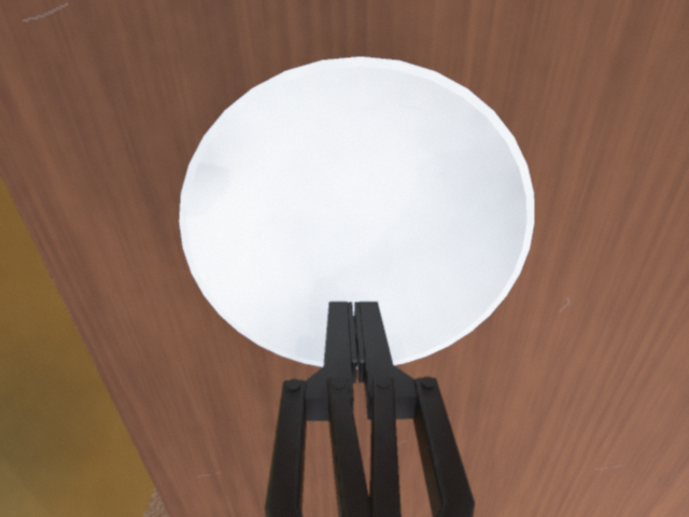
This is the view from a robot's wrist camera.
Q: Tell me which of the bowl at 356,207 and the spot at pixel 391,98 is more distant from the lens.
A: bowl at 356,207
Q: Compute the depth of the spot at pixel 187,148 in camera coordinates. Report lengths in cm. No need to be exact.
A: 19
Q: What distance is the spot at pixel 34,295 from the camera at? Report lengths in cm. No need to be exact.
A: 67
